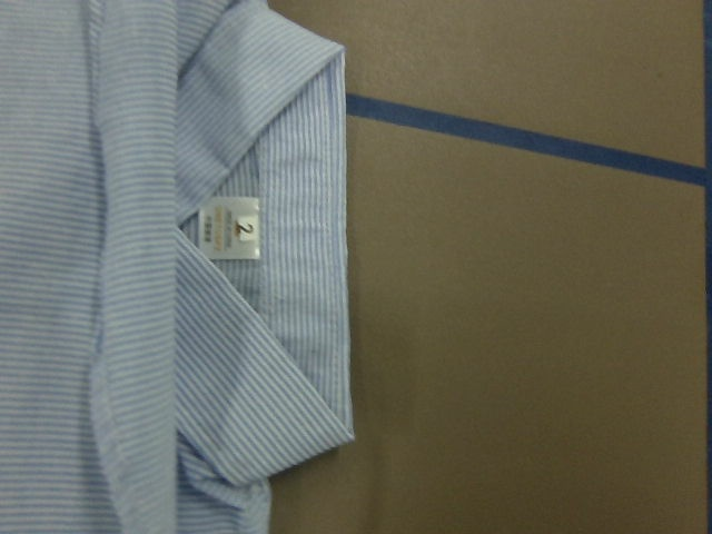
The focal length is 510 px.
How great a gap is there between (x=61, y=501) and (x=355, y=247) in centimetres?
14.0

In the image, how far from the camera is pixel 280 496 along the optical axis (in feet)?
0.661

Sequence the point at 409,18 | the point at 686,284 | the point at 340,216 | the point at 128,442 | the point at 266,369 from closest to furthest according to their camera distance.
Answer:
the point at 128,442, the point at 266,369, the point at 340,216, the point at 409,18, the point at 686,284

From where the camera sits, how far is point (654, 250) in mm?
259

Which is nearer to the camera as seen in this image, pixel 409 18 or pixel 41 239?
pixel 41 239

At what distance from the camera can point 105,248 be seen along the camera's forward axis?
0.180 meters

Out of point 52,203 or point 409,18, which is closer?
point 52,203

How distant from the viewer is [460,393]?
8.80 inches

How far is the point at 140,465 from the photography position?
0.550 feet

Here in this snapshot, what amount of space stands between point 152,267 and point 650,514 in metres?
0.244

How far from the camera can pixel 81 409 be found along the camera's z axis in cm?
17.9

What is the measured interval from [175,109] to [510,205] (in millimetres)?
151

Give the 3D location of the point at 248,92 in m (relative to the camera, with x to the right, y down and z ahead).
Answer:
(-0.043, -0.069, 0.205)

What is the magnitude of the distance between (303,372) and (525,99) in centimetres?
16.8

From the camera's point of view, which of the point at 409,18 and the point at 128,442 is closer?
the point at 128,442

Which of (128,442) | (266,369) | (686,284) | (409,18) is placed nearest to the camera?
(128,442)

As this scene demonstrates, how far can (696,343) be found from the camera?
25.7 centimetres

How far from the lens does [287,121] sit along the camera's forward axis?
0.212 meters

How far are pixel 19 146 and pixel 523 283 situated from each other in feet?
0.693

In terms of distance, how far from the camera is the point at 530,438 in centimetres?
22.9

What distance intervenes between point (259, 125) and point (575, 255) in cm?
15.8

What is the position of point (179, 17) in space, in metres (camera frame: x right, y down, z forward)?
(-0.070, -0.098, 0.202)

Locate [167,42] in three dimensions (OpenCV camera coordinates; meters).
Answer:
(-0.071, -0.083, 0.191)
